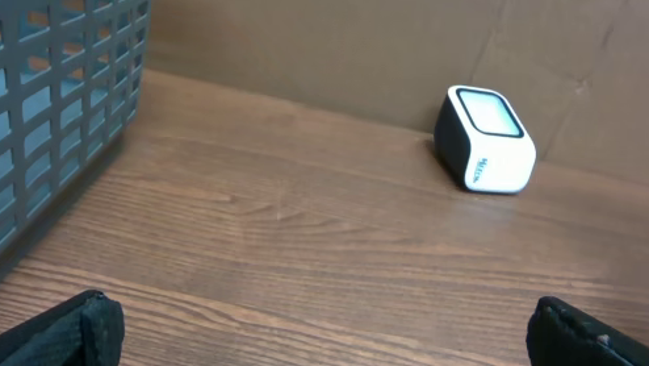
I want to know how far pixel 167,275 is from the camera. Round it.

About 0.31 meters from the camera.

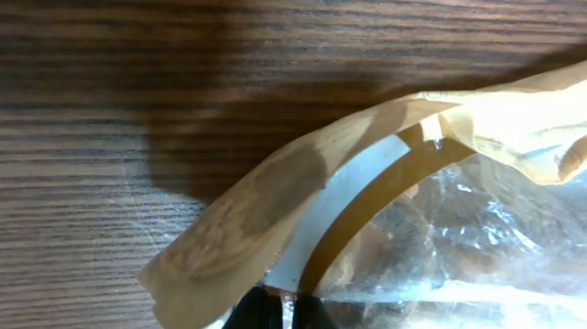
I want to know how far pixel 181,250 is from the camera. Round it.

About 0.10 meters from the camera.

